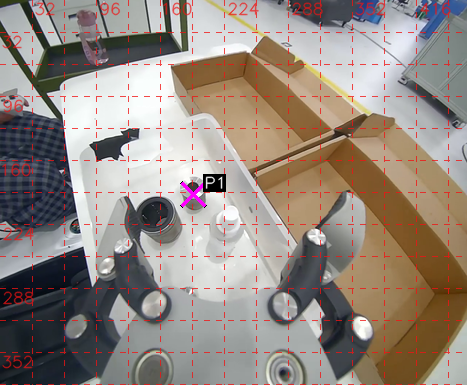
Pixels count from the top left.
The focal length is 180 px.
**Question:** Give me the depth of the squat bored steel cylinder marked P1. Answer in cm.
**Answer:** around 26.2 cm

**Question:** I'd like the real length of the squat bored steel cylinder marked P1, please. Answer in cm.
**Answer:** around 5.6 cm

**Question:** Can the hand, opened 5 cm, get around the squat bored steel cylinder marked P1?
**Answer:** yep

